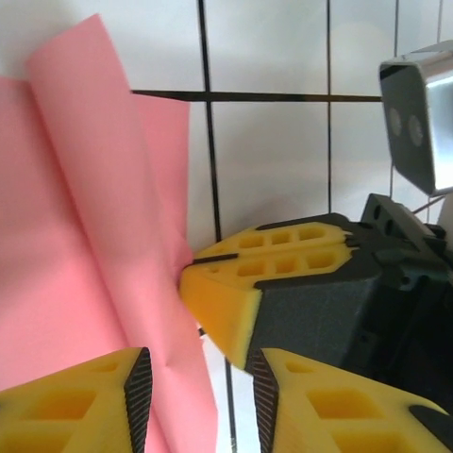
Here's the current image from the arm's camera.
Operator: how far left or right do the fingers have to go to be in line with the paper plane located at (x=39, y=236)
Give it in mm. Just the number. Count right as positive.
Robot: -50
Operator: Using the camera on the wrist, should the hand be nudged up or down to point right at the paper plane located at (x=39, y=236)?
Robot: up
